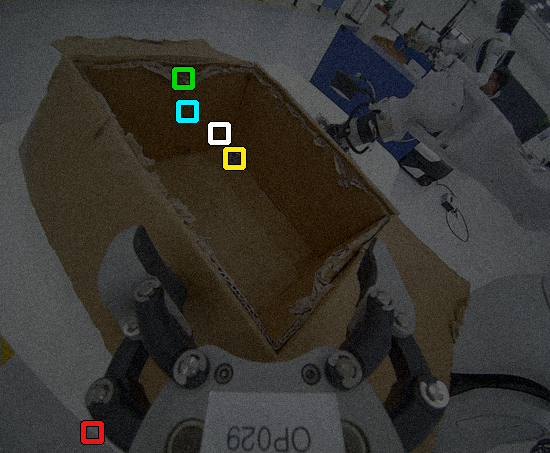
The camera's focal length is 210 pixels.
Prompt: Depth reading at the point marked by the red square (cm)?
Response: 17.0

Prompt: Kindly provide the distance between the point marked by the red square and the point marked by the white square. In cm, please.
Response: 44.0

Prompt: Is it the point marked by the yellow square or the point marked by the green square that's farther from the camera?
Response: point marked by the yellow square

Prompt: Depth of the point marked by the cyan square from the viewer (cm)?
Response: 30.5

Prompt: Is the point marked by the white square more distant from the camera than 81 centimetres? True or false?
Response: false

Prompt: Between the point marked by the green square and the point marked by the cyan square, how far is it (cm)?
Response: 4.7

